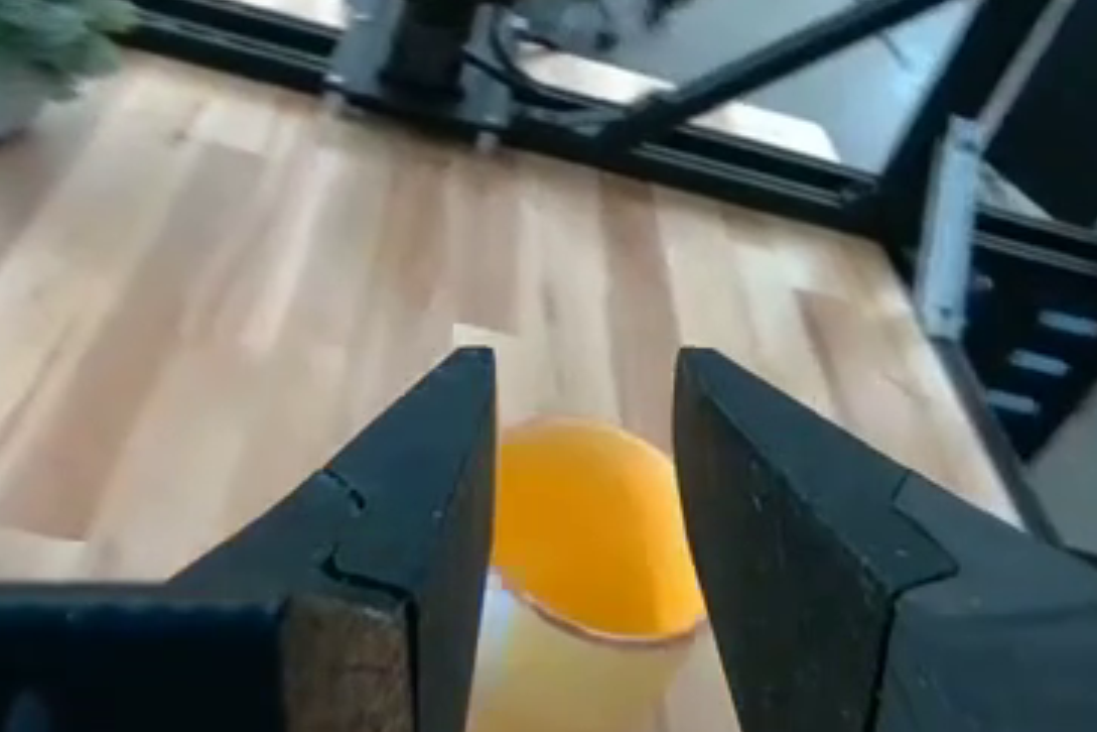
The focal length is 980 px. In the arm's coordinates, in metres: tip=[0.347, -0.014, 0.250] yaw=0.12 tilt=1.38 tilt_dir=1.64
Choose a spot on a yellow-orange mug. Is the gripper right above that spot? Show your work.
Yellow-orange mug: pixel (590, 527)
Going straight down, the gripper lands: below the picture
Offset right in the picture ≈ 0.068 m
Offset up in the picture ≈ 0.151 m
Picture right, in the arm's axes = (cos(yaw), sin(yaw)) = (cos(0.12), sin(0.12)) = (0.993, 0.120)
Picture up, in the arm's axes = (-sin(yaw), cos(yaw)) = (-0.120, 0.993)
Move = offset right * picture right + offset up * picture up = 0.068 * (0.993, 0.120) + 0.151 * (-0.120, 0.993) = (0.049, 0.158) m
Target = tip + move = (0.347, -0.014) + (0.049, 0.158) = (0.396, 0.144) m
Length of the move = sqrt(0.049^2 + 0.158^2) = 0.165 m
Lined up (within 0.02 m)? 0.165 >= 0.02, so no
